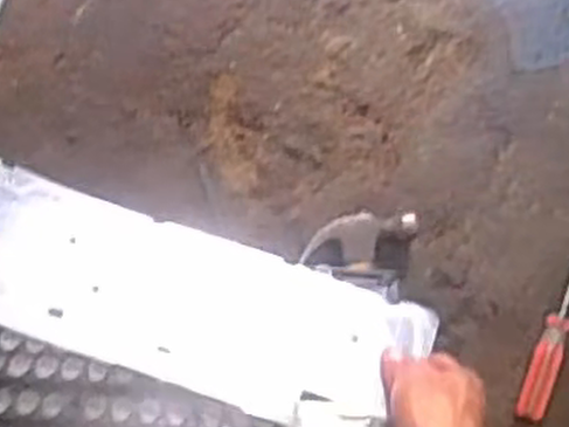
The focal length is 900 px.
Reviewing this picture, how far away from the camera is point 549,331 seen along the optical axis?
2.459 ft

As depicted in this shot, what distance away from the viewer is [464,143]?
30.51 inches

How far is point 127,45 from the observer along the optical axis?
2.388 feet

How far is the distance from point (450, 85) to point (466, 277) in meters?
0.16

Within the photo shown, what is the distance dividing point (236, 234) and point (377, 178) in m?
0.13

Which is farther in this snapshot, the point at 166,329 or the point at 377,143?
the point at 377,143

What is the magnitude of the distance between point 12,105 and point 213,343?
0.826ft

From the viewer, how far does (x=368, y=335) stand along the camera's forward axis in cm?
67.4

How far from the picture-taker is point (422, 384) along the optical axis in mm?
581

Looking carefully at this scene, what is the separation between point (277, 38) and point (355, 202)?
154 mm

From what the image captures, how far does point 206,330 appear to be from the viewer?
661 mm

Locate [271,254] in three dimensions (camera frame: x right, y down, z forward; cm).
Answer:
(-1.0, 3.2, 70.4)

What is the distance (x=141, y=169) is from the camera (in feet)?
2.38

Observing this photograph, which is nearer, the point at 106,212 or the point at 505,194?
the point at 106,212

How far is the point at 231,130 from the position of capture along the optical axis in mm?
746

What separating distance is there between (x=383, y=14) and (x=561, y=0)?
0.16 m

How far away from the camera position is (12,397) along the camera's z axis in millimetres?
621

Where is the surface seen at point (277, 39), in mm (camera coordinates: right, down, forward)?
(-6, -147, 757)

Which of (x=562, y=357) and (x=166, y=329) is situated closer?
(x=166, y=329)

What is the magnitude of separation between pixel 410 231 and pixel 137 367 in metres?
0.24

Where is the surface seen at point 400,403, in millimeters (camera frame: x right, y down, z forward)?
(74, 121, 589)
